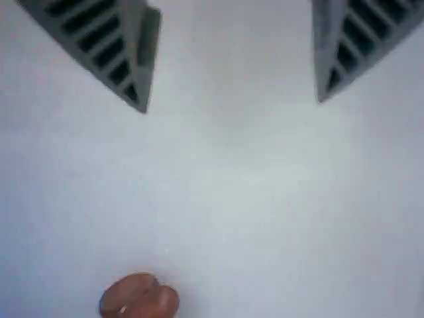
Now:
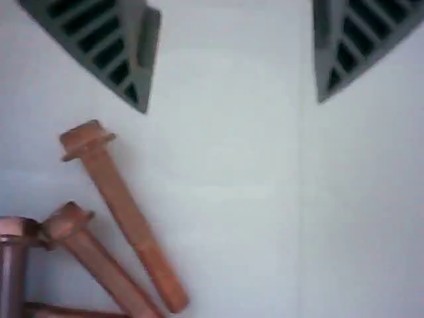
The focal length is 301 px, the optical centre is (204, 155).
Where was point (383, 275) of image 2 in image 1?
out of view
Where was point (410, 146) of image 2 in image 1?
out of view
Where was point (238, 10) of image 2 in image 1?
out of view
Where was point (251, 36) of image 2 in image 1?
out of view
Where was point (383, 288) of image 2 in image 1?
out of view
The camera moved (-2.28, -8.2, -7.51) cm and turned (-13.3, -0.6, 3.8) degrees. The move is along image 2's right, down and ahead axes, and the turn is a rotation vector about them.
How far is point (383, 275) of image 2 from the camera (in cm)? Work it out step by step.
Same point in image 1: out of view, so can't triangulate
Estimated depth: about 23.5 cm
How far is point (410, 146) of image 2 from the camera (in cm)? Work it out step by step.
Same point in image 1: out of view, so can't triangulate
Estimated depth: about 23.4 cm
